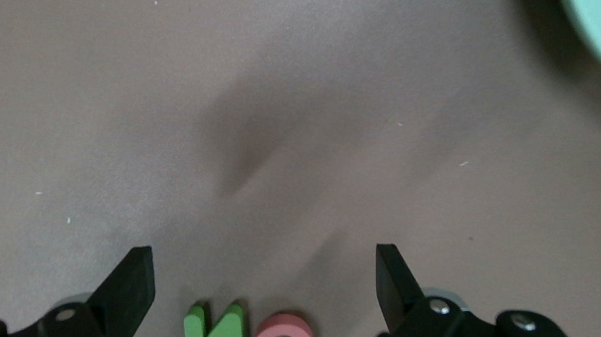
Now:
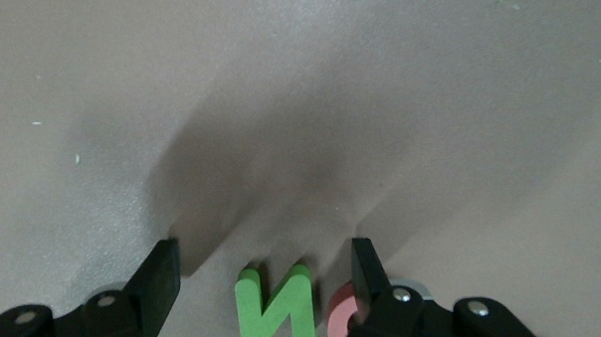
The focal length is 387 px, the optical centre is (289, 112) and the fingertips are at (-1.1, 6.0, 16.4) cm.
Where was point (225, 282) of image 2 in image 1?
[177, 316]
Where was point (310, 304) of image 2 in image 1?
[240, 335]
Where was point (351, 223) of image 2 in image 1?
[275, 275]
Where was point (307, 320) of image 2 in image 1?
out of view
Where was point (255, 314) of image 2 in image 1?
out of view
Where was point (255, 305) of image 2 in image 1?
[198, 334]
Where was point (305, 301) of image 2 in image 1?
[236, 333]
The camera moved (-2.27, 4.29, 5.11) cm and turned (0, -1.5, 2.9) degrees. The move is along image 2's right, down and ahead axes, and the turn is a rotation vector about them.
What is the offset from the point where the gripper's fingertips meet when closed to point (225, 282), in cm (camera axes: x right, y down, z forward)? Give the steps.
Match in image 1: (177, 316)
Lens distortion: small
Without the rotation = (177, 316) rotated by (0, 1.5, -2.9) degrees = (198, 320)
Shift in y = 320 − 282 = 38 px
Pixels from centre = 320 − 112 = 208 px
Depth = (focal length × move down − pixels from centre × move ahead) ÷ shift = (387 × 4.29 − 208 × 5.11) ÷ 38 = (1660.23 − 1062.88) ÷ 38 = 597.35 ÷ 38 = 15.7 cm
Right of the camera = (x − centre x) × depth ÷ focal length = (225 − 289) × 15.7 ÷ 387 = -2.6 cm
Down from the camera = (y − centre y) × depth ÷ focal length = (282 − 112) × 15.7 ÷ 387 = 6.9 cm
Offset = (right, down, depth) − fingertips = (-2.6, 6.9, 15.7) − (-1.1, 6.0, 16.4) = (-1.5, 0.9, -0.7) cm
Would the fingertips close on that exact spot? yes
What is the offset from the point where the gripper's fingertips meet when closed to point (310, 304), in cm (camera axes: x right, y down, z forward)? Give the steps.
Match in image 1: (240, 335)
Lens distortion: small
Without the rotation = (240, 335) rotated by (0, 1.5, -2.9) degrees = (262, 336)
Shift in x = 262 − 310 = -48 px
Pixels from centre = 262 − 289 = -27 px
Depth = (focal length × move right − pixels from centre × move ahead) ÷ shift = (387 × (-2.27) − (-27) × 5.11) ÷ (-48) = (-878.49 − (-137.97)) ÷ (-48) = -740.52 ÷ (-48) = 15.4 cm
Right of the camera = (x − centre x) × depth ÷ focal length = (310 − 289) × 15.4 ÷ 387 = 0.8 cm
Down from the camera = (y − centre y) × depth ÷ focal length = (304 − 112) × 15.4 ÷ 387 = 7.6 cm
Offset = (right, down, depth) − fingertips = (0.8, 7.6, 15.4) − (-1.1, 6.0, 16.4) = (1.9, 1.6, -1.0) cm
Would the fingertips close on that exact spot? maybe
